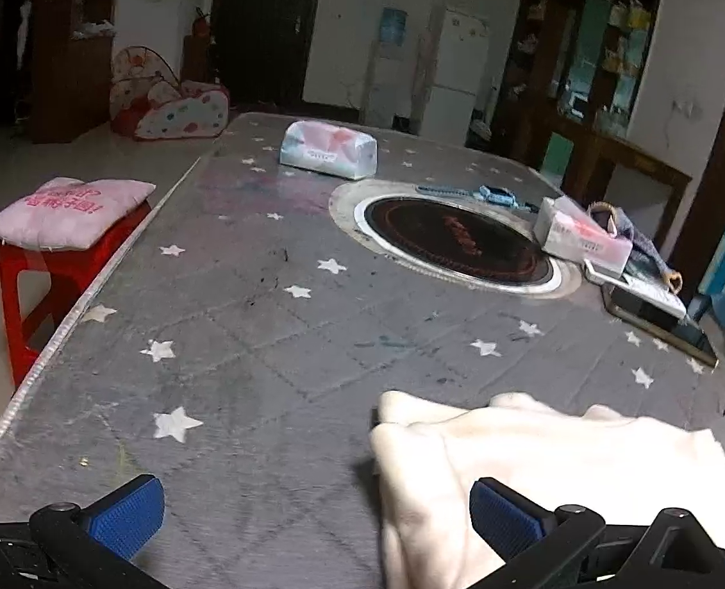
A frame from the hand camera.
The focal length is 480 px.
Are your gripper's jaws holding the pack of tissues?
No, the jaws are open and not holding any tissues.
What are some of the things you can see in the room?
Folded cloth, tissue packs, phone, stool, fridge, water dispenser
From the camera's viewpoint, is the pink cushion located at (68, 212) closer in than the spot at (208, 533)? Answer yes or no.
No
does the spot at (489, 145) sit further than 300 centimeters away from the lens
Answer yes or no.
Yes
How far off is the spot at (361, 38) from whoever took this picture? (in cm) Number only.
429.6
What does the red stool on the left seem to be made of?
Plastic
